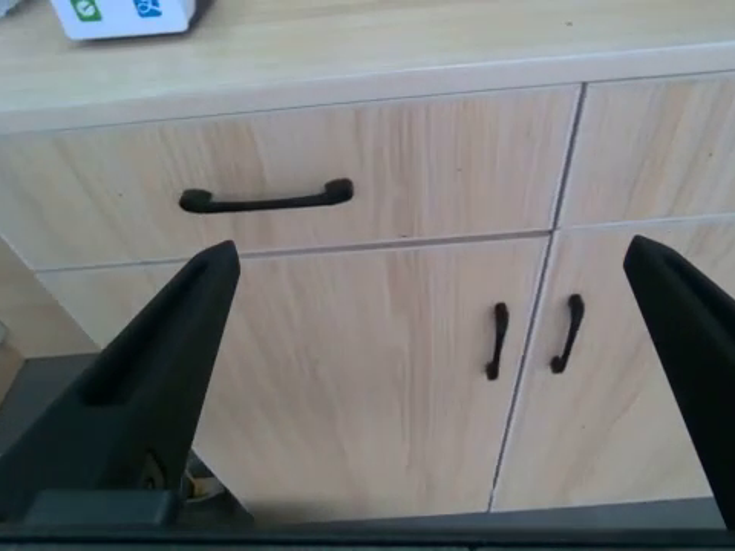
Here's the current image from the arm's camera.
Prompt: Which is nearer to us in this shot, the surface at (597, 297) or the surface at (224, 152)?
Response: The surface at (224, 152)

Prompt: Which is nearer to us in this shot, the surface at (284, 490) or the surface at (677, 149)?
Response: The surface at (677, 149)

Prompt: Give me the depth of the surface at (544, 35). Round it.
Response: 14 inches

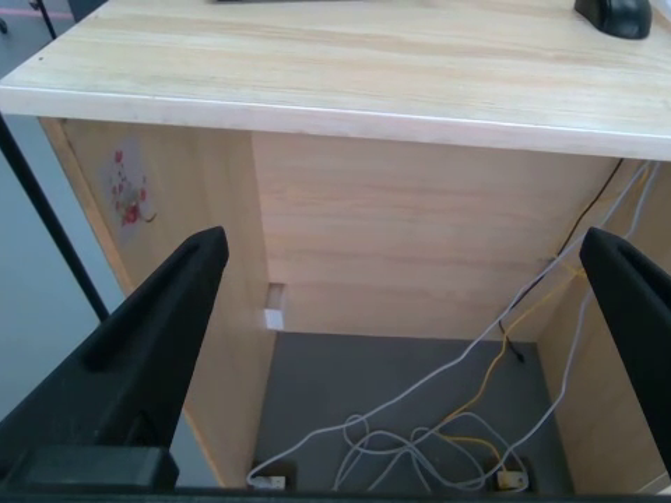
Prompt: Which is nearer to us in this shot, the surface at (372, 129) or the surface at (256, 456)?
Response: The surface at (372, 129)

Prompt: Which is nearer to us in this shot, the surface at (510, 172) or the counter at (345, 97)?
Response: The counter at (345, 97)

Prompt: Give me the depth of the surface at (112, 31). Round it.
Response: 14 inches

